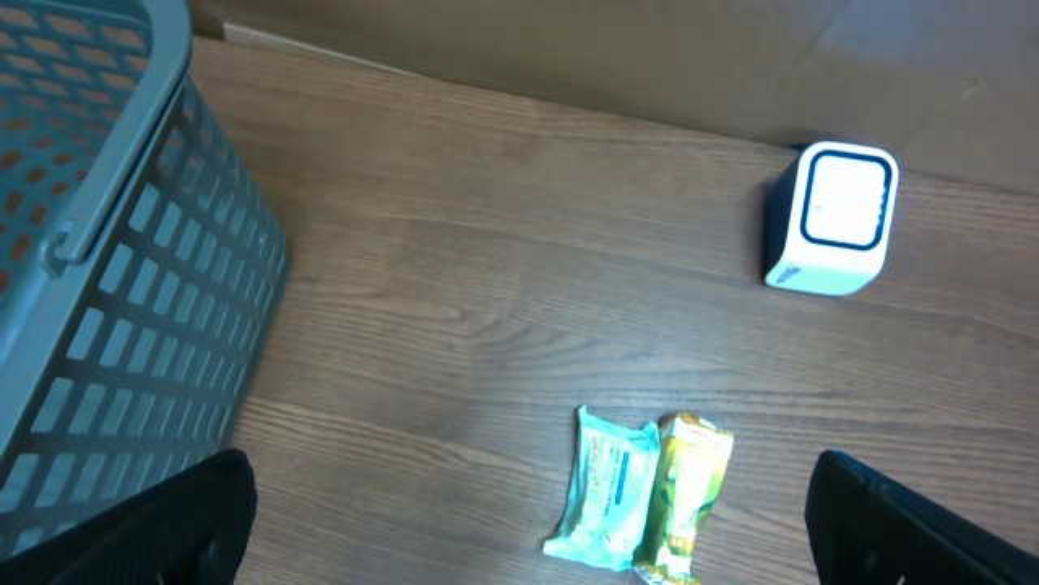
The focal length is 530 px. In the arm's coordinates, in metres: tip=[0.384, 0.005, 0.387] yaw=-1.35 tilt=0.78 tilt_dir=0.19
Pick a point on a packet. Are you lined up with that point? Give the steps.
Packet: pixel (596, 541)
Spot straight below the gripper: (502, 472)
Offset right in the image: about 0.078 m
Offset up in the image: about -0.052 m
Image right, in the arm's axes = (cos(yaw), sin(yaw)) = (cos(-1.35), sin(-1.35)) = (0.219, -0.976)
Image up, in the arm's axes = (-sin(yaw), cos(yaw)) = (0.976, 0.219)
Move = offset right * image right + offset up * image up = 0.078 * (0.219, -0.976) + (-0.052) * (0.976, 0.219) = (-0.034, -0.088) m
Goal = tip + move = (0.384, 0.005) + (-0.034, -0.088) = (0.350, -0.083) m
Length of the move = sqrt((-0.034)^2 + (-0.088)^2) = 0.094 m
Lined up (within 0.02 m)? 0.094 >= 0.02, so no
